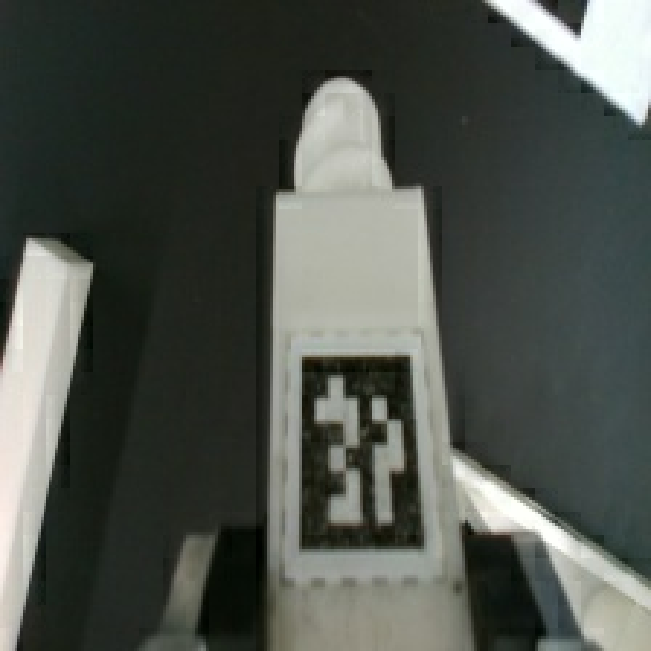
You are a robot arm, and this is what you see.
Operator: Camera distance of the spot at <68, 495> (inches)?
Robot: 10.1 inches.
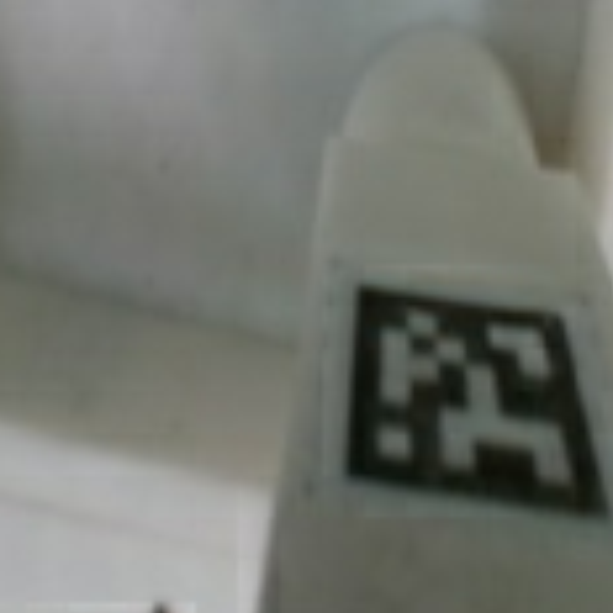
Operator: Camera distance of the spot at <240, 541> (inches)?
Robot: 4.9 inches.
